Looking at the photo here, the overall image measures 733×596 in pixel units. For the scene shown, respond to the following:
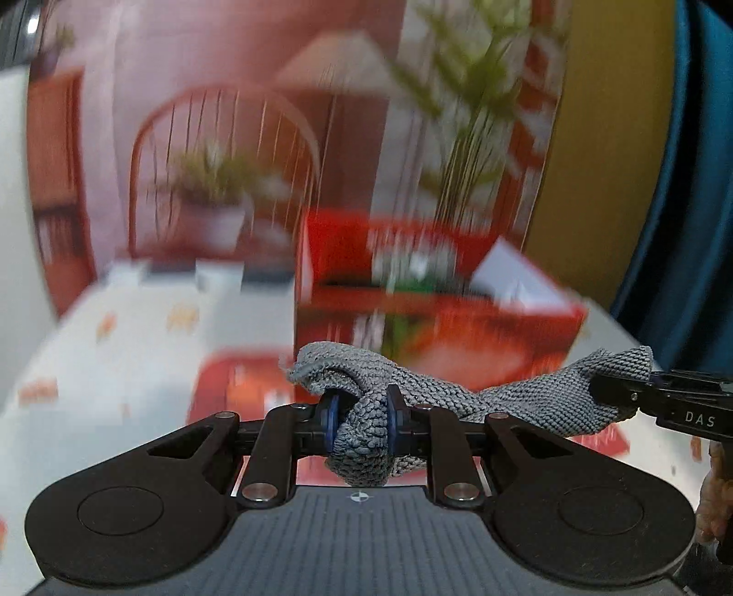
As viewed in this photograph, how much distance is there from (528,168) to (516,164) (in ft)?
0.123

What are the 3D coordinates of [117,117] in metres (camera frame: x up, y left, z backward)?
(0.390, 0.494, -0.481)

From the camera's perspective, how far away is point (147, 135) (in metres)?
0.523

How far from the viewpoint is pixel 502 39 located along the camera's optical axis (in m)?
0.503

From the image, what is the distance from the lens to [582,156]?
2.022 ft

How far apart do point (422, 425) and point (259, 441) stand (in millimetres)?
49

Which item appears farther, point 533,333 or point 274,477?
point 533,333

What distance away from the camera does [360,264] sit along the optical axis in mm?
495

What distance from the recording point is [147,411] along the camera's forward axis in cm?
28.6

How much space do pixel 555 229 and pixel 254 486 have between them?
2.820ft

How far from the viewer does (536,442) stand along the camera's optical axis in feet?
0.260

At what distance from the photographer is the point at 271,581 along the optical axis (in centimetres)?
3.7

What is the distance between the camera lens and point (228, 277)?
0.543 meters

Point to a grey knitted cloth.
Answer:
(527, 403)

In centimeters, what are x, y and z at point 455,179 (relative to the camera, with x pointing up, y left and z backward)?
(27.6, -20.0, -67.3)

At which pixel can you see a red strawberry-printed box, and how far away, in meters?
(435, 321), 0.290 meters

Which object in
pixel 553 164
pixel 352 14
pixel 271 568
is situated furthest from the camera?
pixel 553 164

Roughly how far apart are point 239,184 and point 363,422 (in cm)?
62.0

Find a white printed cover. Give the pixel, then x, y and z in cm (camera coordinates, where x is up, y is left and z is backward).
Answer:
(115, 348), at (-4.9, 30.8, -34.8)

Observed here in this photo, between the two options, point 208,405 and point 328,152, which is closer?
point 208,405
